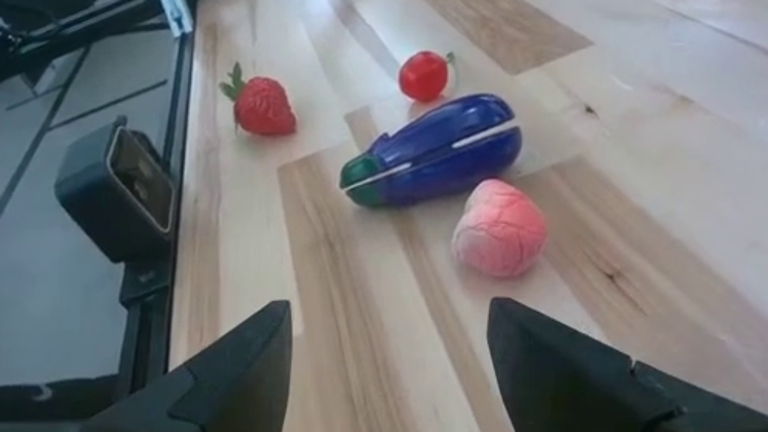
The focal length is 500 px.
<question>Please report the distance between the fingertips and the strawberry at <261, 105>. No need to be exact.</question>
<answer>8 inches</answer>
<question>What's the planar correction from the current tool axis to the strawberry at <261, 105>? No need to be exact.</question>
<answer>left 2 inches, up 1 inch</answer>
